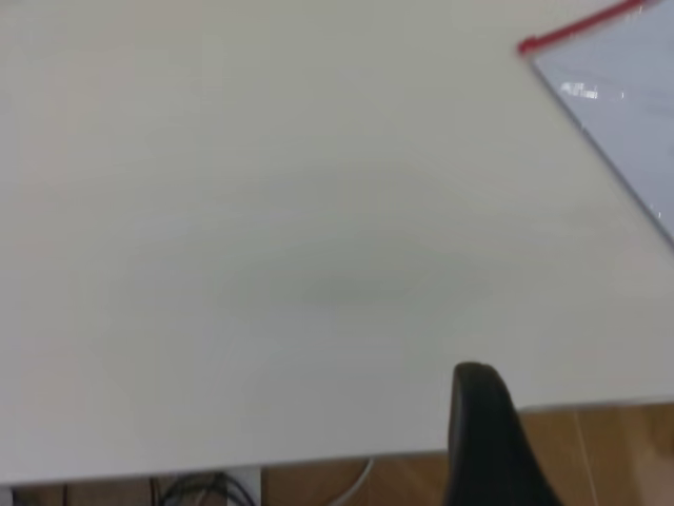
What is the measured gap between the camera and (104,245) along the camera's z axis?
510mm

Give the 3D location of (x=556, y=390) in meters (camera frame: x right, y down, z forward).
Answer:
(0.149, 0.091, 0.455)

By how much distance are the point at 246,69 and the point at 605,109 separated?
1.027ft

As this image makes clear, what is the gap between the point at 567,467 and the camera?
4.425 ft

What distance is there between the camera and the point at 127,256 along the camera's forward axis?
1.658 ft

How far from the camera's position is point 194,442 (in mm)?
443

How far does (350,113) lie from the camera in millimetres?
559

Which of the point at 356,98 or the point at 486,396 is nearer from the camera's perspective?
the point at 486,396

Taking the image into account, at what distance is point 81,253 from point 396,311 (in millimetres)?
249

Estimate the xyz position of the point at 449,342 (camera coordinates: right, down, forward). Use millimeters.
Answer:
(76, 59, 470)

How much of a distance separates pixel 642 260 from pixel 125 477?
1.329ft

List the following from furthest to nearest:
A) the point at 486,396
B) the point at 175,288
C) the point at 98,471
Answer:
the point at 175,288 > the point at 98,471 > the point at 486,396

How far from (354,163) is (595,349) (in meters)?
0.235

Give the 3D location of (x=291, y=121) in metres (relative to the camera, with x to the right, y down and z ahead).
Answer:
(-0.046, -0.120, 0.556)

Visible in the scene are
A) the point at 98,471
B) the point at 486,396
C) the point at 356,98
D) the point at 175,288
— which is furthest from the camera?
the point at 356,98

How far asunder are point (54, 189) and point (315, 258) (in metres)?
0.225

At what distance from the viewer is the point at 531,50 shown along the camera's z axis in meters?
0.582

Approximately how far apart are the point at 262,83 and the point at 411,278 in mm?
226

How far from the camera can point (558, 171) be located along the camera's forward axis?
20.86 inches

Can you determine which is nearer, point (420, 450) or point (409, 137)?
point (420, 450)

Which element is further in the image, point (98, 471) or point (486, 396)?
point (98, 471)

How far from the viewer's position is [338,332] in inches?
18.70

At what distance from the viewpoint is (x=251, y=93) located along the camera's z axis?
0.570 metres
